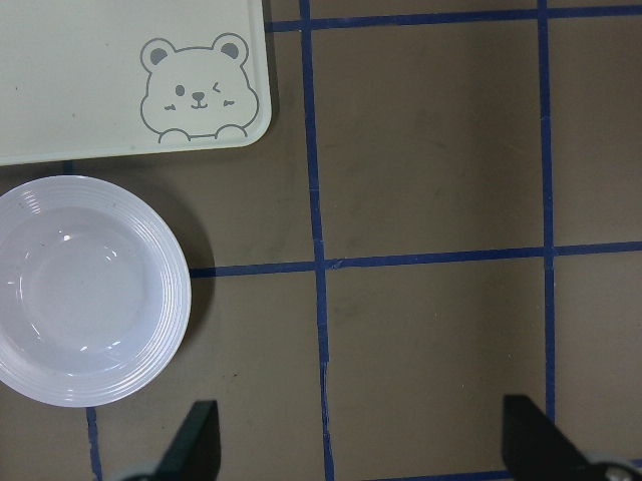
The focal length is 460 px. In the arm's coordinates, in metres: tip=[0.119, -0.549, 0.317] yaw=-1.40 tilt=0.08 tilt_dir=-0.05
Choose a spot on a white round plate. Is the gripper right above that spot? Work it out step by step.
White round plate: at (96, 295)
Spot straight below the gripper: (331, 291)
Error right in the picture ≈ -0.237 m
Error up in the picture ≈ 0.001 m
Picture right, in the arm's axes = (cos(yaw), sin(yaw)) = (cos(-1.40), sin(-1.40)) = (0.170, -0.985)
Picture up, in the arm's axes = (-sin(yaw), cos(yaw)) = (0.985, 0.170)
Move = error right × picture right + error up × picture up = -0.237 × (0.170, -0.985) + 0.001 × (0.985, 0.170) = (-0.039, 0.234) m
New position = tip + move = (0.119, -0.549) + (-0.039, 0.234) = (0.080, -0.315) m
Distance to move = √((-0.039)² + 0.234²) = 0.237 m
Lined up (within 0.02 m)? 0.237 ≥ 0.02, so no
